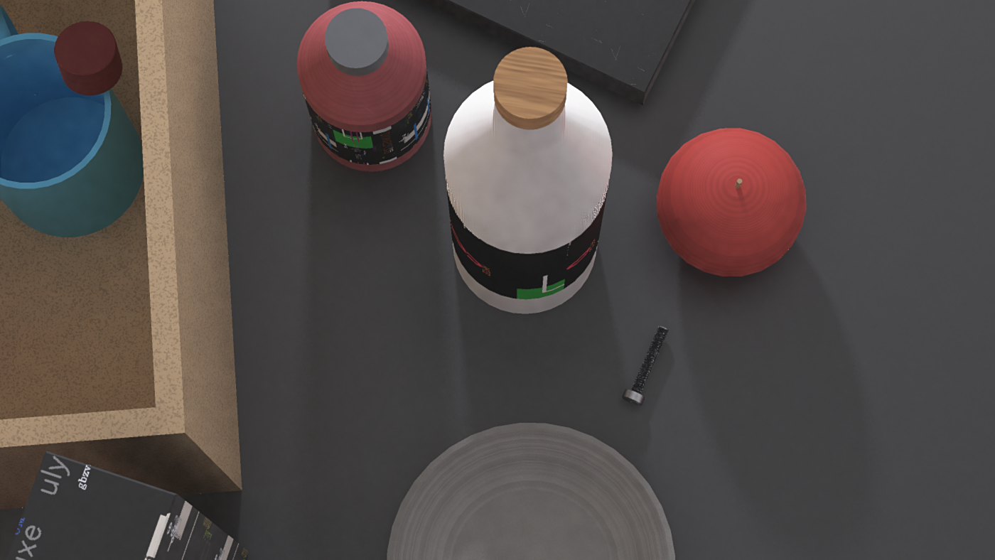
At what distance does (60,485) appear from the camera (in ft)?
3.11

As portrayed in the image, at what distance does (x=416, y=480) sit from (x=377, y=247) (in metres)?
0.13

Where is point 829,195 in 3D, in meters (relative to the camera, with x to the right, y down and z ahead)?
(0.176, -0.045, 1.247)

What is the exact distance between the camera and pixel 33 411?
1.22 meters

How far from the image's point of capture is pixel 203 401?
1.08 meters

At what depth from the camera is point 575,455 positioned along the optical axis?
1.20 metres

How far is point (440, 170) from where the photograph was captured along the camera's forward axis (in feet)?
4.10

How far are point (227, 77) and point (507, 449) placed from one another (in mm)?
253

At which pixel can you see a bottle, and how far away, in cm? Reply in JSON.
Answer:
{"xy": [365, 85], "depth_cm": 114.2}

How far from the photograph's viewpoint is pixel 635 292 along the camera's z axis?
123.7 centimetres

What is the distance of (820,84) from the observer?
1.26 m

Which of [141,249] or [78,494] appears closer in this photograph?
[78,494]

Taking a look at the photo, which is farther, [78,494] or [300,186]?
[300,186]

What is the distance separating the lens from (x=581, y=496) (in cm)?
120.9

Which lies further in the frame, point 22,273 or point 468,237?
point 22,273

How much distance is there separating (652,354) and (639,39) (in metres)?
0.17

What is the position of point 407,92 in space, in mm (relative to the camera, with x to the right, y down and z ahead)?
(-44, -92, 1157)

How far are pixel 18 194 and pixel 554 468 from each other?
0.994 feet
